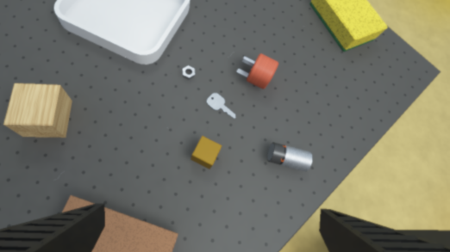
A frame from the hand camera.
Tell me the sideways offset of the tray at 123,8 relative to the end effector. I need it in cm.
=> left by 13.7 cm
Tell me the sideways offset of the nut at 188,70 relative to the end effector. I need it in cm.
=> left by 3.6 cm
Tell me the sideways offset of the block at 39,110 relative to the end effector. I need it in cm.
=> left by 19.2 cm
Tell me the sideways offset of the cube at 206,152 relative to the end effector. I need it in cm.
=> left by 0.8 cm
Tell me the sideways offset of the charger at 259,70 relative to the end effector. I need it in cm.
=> right by 6.2 cm
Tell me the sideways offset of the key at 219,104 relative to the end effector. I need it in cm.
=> right by 0.8 cm
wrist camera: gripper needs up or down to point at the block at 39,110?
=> up
